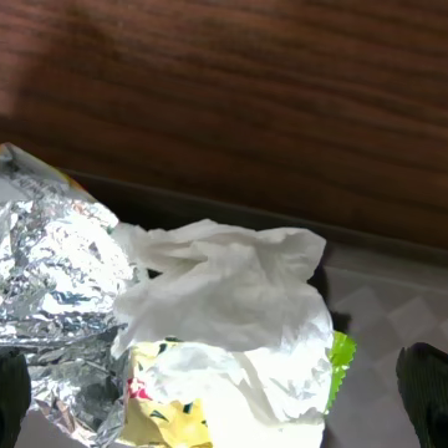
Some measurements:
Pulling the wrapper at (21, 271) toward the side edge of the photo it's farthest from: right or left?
right

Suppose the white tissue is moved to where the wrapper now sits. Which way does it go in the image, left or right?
left

